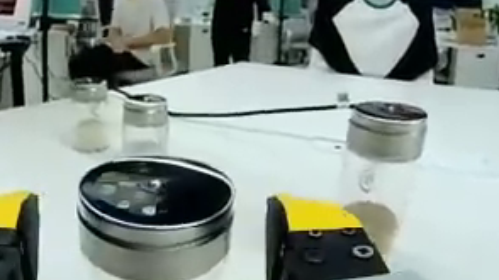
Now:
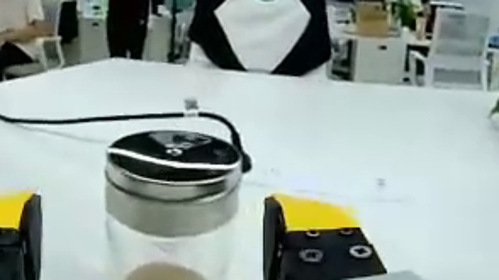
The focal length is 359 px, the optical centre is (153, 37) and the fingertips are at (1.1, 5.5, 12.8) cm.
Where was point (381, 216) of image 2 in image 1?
[465, 205]
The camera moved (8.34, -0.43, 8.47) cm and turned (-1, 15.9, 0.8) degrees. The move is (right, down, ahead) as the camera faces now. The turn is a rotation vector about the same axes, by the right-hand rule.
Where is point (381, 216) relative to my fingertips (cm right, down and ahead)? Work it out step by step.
In image 1: (465, 205)
Lens distortion: too large to triangulate
Estimated depth ≈ 24.4 cm
Right of the camera ≈ 20.4 cm
Down from the camera ≈ 16.1 cm
From the fingertips = (right, down, depth) - fingertips = (20.4, 16.1, 24.4) - (1.1, 5.5, 12.8) = (19.3, 10.6, 11.6) cm
Between the fingers? no
